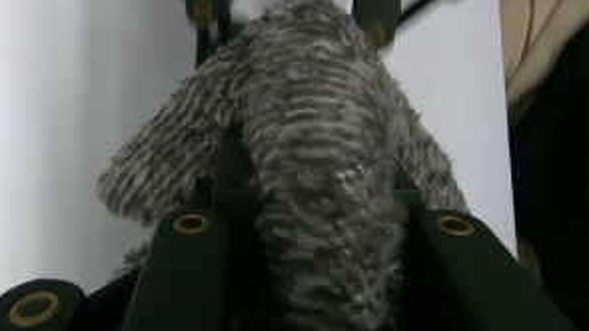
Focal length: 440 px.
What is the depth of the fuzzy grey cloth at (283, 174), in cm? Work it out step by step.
Real span: about 5.9 cm
Endpoints: (195, 72), (396, 305)
Apparent span = sqrt((396 - 195)^2 + (305 - 72)^2) = 308 px
Depth = focal length * real span / apparent span = 440 * 5.9 / 308 = 8.4 cm
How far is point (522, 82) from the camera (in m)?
0.295
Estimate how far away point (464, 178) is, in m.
0.187
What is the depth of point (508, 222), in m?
0.186
